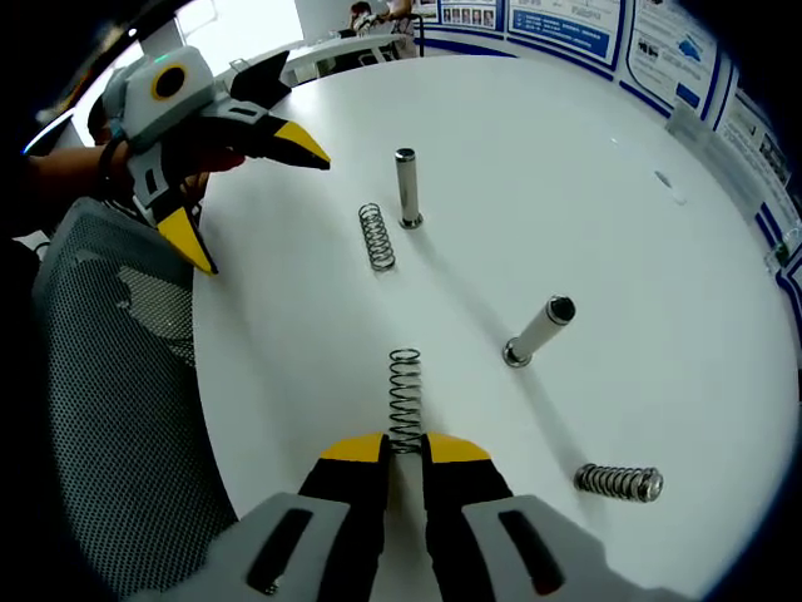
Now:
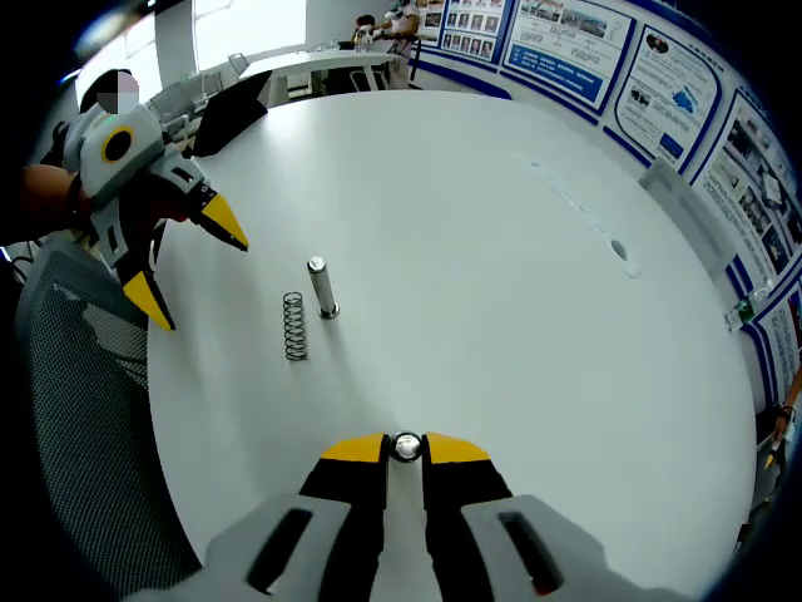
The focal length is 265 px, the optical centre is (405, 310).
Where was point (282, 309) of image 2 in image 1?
[360, 226]
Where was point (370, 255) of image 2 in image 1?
[442, 174]
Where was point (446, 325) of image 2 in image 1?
[535, 228]
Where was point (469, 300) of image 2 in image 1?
[548, 208]
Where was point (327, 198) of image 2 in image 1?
[383, 137]
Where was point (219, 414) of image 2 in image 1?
[287, 347]
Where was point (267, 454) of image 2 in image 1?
[353, 384]
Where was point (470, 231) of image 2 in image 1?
[530, 155]
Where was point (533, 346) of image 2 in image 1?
[616, 250]
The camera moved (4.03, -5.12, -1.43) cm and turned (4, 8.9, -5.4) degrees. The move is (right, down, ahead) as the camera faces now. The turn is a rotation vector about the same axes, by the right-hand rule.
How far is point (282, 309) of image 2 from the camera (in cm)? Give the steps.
In image 1: (360, 226)
Lens distortion: too large to triangulate
Estimated depth ≈ 19.5 cm
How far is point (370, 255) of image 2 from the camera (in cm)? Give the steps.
In image 1: (442, 174)
Lens distortion: too large to triangulate
Estimated depth ≈ 23.1 cm
